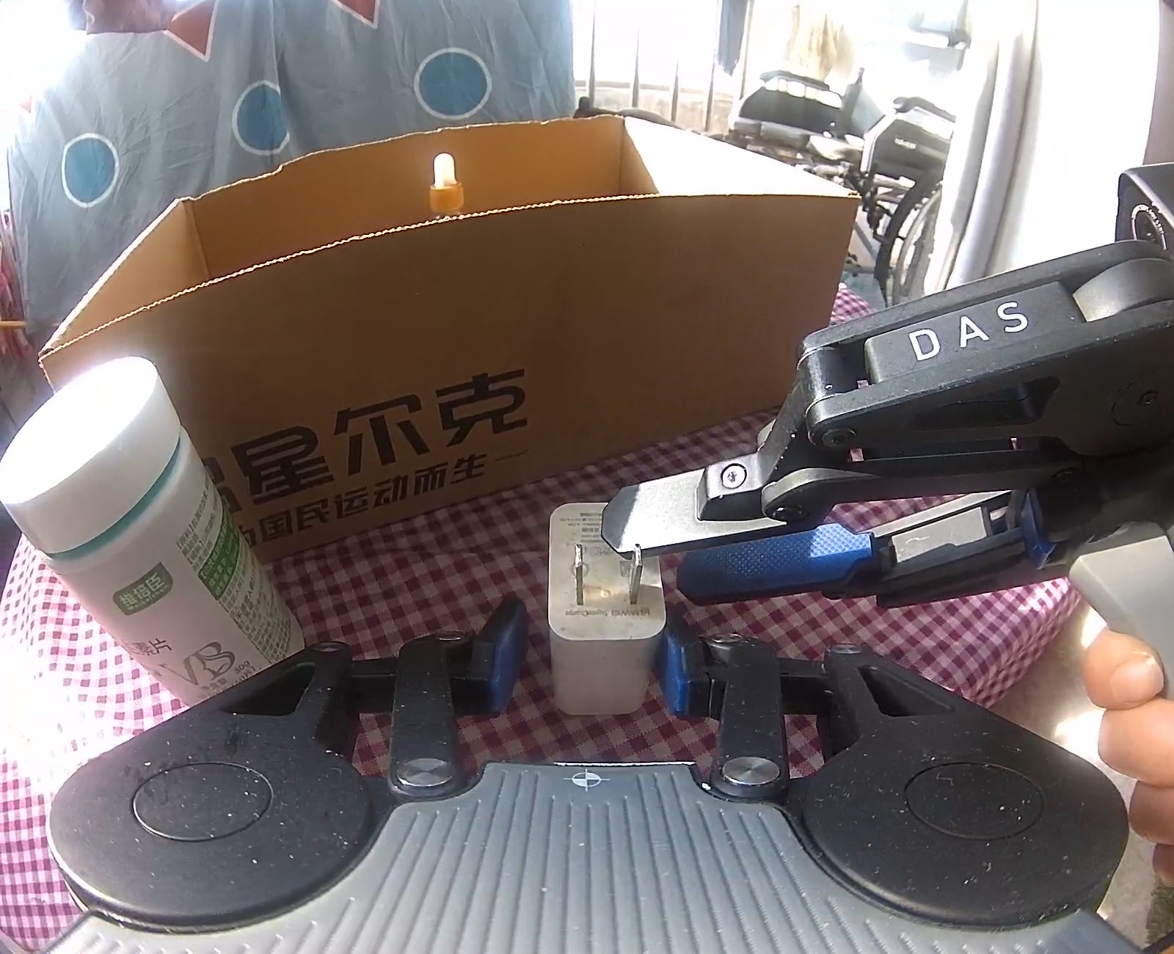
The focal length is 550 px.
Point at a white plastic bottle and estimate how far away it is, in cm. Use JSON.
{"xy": [140, 529], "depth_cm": 8.1}
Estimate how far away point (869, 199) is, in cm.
96.0
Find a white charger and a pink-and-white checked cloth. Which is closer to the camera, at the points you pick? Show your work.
White charger: at (607, 632), depth ≈ 11.3 cm
Pink-and-white checked cloth: at (910, 638), depth ≈ 16.0 cm
Depths: 11.3 < 16.0
Closer to the camera: white charger
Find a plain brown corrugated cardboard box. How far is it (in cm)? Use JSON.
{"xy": [470, 323], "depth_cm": 15.3}
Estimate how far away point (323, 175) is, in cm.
25.4
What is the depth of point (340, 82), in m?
0.990
